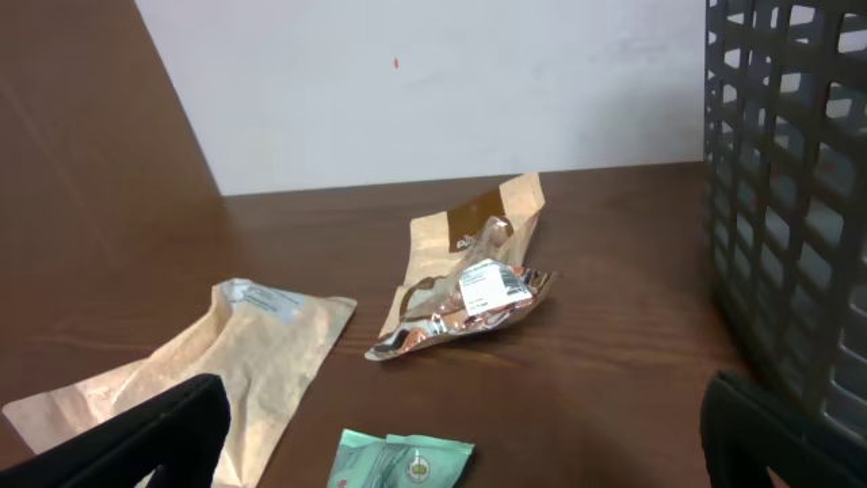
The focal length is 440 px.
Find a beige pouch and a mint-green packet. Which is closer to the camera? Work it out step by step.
Beige pouch: at (260, 340), depth: about 34.9 cm
Mint-green packet: at (398, 461), depth: about 23.2 cm
Depths: 23.2 < 34.9
Closer to the camera: mint-green packet
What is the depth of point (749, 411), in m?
0.075
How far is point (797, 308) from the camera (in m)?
0.225
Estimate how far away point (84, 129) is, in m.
0.527
